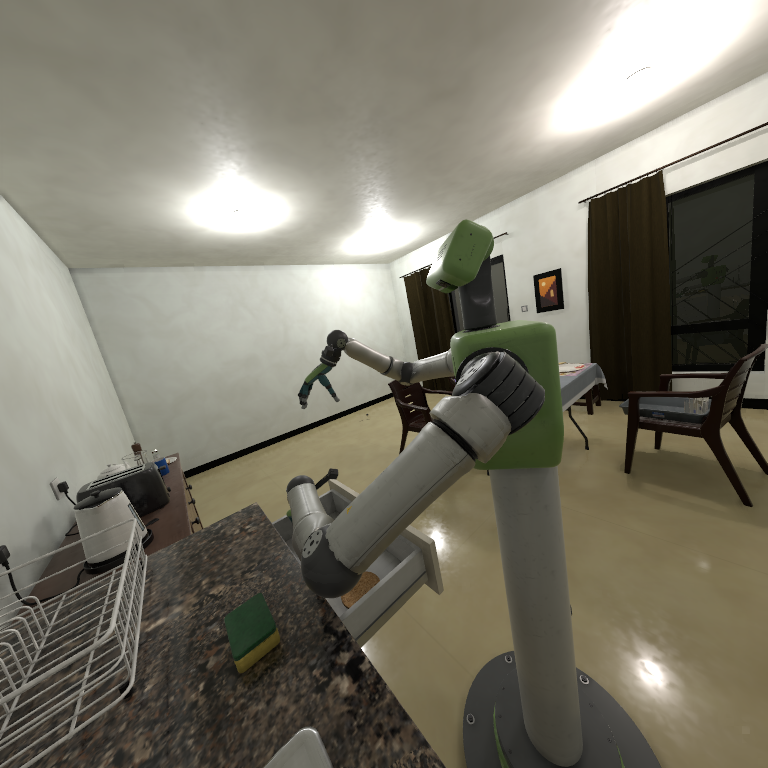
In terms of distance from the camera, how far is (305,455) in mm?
3660

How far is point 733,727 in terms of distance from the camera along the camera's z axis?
845 millimetres

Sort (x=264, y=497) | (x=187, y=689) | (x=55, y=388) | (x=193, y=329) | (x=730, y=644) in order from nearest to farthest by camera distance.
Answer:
(x=187, y=689), (x=730, y=644), (x=55, y=388), (x=264, y=497), (x=193, y=329)

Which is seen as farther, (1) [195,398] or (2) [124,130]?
(1) [195,398]

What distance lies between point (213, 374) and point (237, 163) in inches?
107.87

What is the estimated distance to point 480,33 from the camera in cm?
138.0

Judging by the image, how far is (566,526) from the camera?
1.70 metres

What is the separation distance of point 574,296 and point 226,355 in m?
4.67

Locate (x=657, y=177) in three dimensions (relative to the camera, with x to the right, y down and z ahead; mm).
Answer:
(2560, -1933, 2603)

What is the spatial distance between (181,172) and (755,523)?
4049mm

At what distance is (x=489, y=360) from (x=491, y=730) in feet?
4.22

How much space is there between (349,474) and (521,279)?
3.43 meters

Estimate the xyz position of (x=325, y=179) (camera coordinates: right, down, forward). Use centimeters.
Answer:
(-49.3, -172.3, 234.3)

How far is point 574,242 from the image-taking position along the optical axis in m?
3.29

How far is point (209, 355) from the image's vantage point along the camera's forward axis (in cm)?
383.3

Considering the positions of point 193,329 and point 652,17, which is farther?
point 193,329

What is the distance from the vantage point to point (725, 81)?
83.67 inches

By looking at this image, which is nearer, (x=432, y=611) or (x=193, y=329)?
(x=432, y=611)

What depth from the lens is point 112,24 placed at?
1.06 meters

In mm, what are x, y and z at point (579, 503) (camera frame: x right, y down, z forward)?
(1312, 802, 1866)

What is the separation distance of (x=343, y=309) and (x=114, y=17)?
4071 millimetres

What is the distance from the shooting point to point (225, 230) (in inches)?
113.44

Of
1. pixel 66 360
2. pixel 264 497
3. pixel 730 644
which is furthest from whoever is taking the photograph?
pixel 264 497
